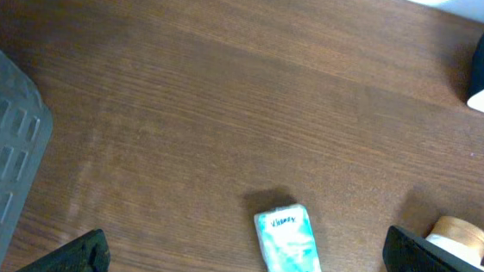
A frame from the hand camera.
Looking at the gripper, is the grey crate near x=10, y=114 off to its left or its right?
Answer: Left.
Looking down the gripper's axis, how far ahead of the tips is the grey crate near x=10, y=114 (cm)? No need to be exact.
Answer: 13 cm.
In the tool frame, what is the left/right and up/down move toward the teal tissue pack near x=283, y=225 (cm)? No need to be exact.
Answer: Right by 3 cm and down by 13 cm.
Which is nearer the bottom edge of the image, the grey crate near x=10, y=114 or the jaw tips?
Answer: The jaw tips.
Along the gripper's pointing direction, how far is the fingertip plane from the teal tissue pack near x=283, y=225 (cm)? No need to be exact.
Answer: 15 cm.
